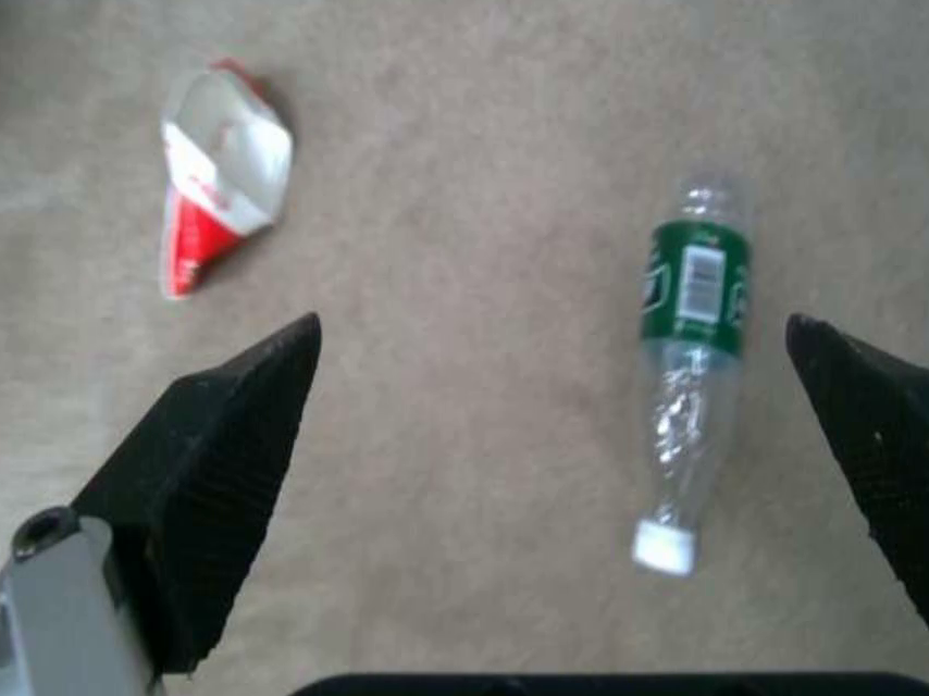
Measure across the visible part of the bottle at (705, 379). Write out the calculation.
Real size ~ 5.1 cm
Edges: (646, 373), (739, 383)
Apparent size = sqrt((739 - 646)**2 + (383 - 373)**2) = 94 px
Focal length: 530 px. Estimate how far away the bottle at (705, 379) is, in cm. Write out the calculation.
Depth = focal length * real size / apparent size = 530 * 5.1 / 94 = 28.8 cm
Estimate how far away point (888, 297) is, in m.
0.33
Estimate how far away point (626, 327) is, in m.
0.37
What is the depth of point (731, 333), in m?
0.29
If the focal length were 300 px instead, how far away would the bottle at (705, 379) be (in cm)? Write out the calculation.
Depth = focal length * real size / apparent size = 300 * 5.1 / 94 = 16.3 cm
